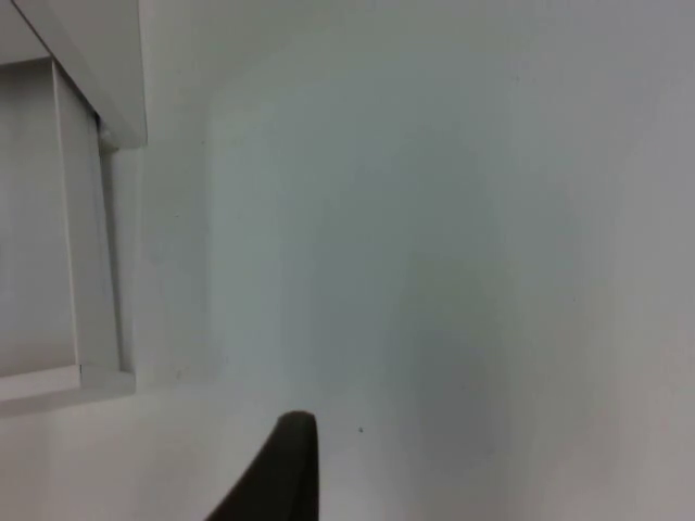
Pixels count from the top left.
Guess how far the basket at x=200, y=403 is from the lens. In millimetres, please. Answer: Basket not found
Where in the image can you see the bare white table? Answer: x=434, y=272
